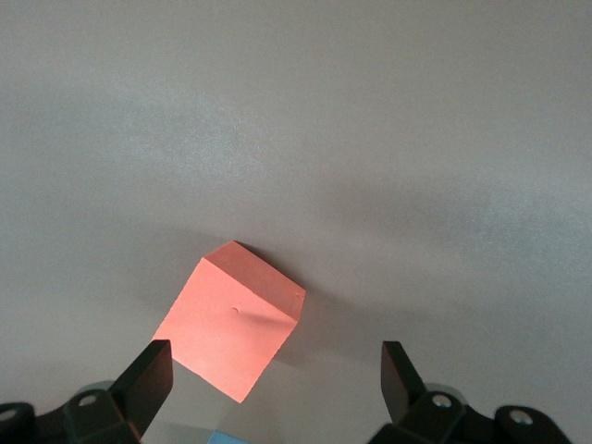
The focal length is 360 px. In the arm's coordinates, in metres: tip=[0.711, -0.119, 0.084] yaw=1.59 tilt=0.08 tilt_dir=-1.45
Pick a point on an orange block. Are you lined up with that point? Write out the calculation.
Orange block: pixel (235, 312)
Where the gripper would land: (284, 336)
Gap right in the image ≈ -0.026 m
Gap up in the image ≈ 0.013 m
Image right, in the arm's axes = (cos(yaw), sin(yaw)) = (cos(1.59), sin(1.59)) = (-0.019, 1.000)
Image up, in the arm's axes = (-sin(yaw), cos(yaw)) = (-1.000, -0.019)
Move = gap right × image right + gap up × image up = -0.026 × (-0.019, 1.000) + 0.013 × (-1.000, -0.019) = (-0.013, -0.026) m
Target = tip + move = (0.711, -0.119) + (-0.013, -0.026) = (0.698, -0.145) m
Distance to move = √((-0.013)² + (-0.026)²) = 0.029 m
Lined up (within 0.02 m)? 0.029 ≥ 0.02, so no
